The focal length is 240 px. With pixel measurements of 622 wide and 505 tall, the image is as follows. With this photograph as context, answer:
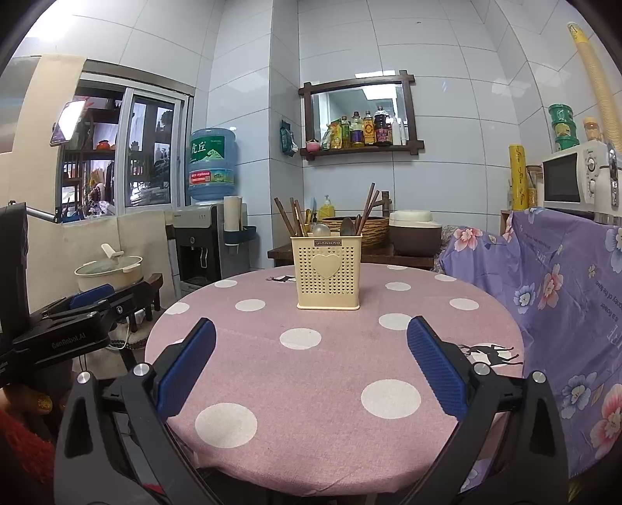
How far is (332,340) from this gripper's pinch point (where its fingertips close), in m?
0.268

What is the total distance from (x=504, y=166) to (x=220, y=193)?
165.4 cm

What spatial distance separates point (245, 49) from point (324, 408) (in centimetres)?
177.7

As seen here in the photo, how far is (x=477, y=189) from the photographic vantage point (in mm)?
1135

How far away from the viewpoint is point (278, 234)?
1306 mm

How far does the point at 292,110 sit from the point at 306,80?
32.3 centimetres

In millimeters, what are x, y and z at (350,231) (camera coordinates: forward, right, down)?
(503, 81, -41)

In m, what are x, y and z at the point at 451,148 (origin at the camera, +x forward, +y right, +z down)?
(1.149, 0.829, -0.606)

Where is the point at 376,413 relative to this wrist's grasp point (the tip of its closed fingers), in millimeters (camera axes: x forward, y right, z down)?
(79, 69, 139)

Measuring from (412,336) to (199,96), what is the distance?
1711 mm

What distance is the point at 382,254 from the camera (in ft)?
3.295

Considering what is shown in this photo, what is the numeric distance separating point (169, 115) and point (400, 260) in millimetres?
1494

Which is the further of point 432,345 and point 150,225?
point 150,225

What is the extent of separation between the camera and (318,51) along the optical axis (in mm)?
1304

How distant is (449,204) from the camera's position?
1224 mm

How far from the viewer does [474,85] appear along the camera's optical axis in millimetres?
970

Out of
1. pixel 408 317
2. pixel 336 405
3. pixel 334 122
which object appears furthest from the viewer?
pixel 334 122

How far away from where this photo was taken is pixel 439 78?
1.054 m

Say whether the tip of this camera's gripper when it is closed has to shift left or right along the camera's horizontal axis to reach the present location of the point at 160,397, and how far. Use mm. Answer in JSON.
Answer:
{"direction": "left", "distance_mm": 52}

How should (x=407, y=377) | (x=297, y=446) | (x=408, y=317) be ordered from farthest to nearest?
(x=408, y=317), (x=407, y=377), (x=297, y=446)

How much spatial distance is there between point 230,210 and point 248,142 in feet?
1.450

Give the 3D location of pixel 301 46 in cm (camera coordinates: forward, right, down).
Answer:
(133.8, -7.9, -156.8)

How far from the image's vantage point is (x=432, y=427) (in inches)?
6.74

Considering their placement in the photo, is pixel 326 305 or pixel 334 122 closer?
pixel 326 305

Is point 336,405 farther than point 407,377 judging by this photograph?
No

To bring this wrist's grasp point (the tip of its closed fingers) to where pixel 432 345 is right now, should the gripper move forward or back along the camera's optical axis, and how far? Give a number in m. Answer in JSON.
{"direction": "back", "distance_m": 0.044}

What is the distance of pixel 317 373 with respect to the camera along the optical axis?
11.45 inches
